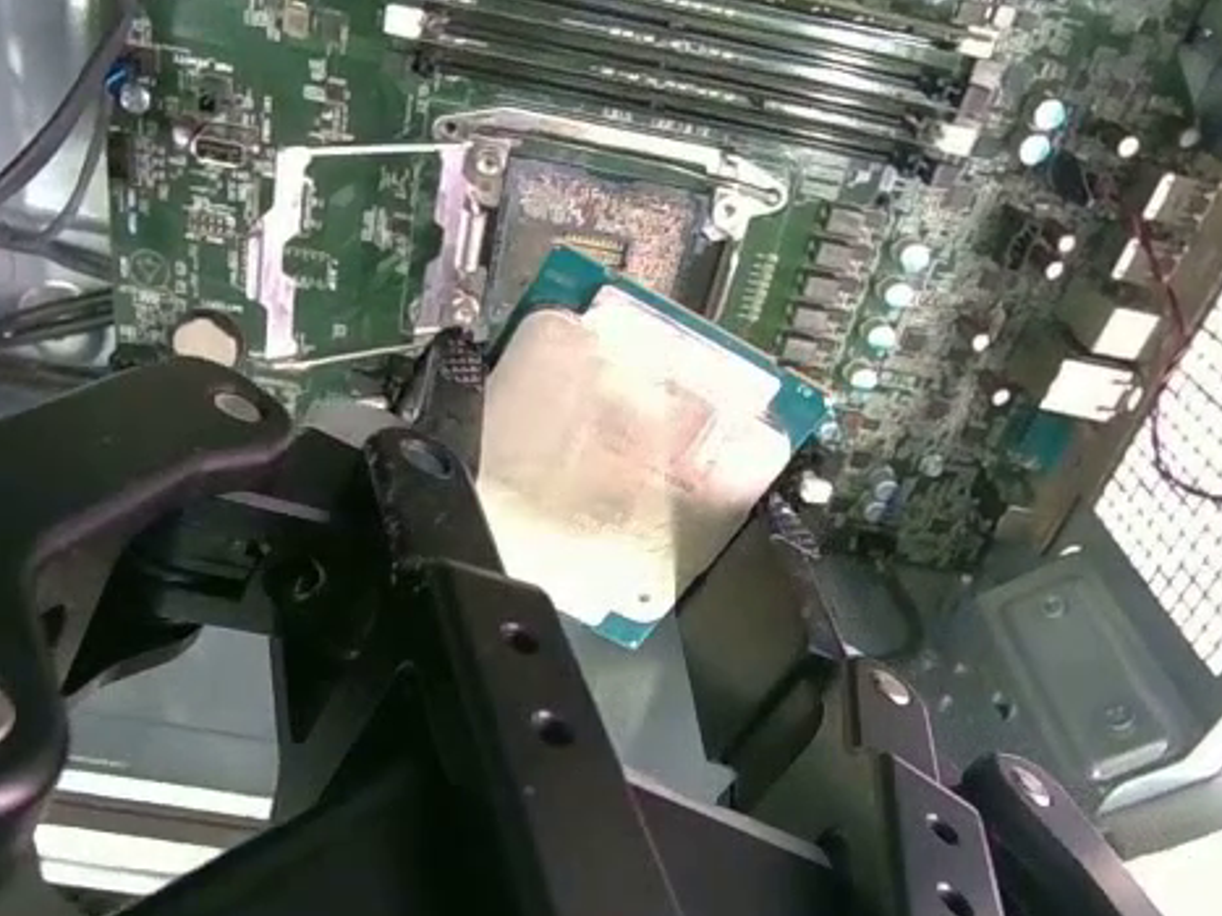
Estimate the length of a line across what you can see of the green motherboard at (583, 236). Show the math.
Actual size ≈ 29.5 cm
Opposite edges: (116, 236), (1123, 236)
Apparent size = 1123 − 116 = 1007 px
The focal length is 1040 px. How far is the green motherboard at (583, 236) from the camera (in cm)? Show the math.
Depth = focal length × actual size / apparent size = 1040 × 29.5 / 1007 = 30.5 cm
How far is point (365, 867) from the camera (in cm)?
6.8
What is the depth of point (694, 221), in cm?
30.1
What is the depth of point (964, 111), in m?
0.269
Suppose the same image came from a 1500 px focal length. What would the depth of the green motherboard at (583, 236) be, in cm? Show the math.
Depth = focal length × actual size / apparent size = 1500 × 29.5 / 1007 = 43.9 cm
